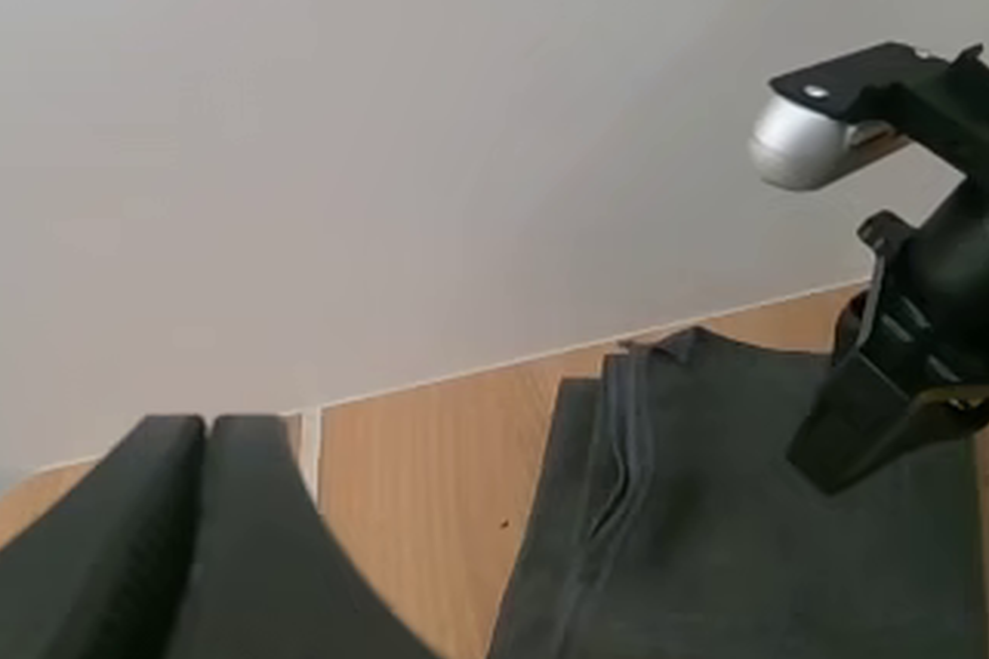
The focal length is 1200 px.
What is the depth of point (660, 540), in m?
0.532
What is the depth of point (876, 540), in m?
0.494
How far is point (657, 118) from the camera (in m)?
0.592
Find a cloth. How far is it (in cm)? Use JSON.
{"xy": [719, 617], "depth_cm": 48.9}
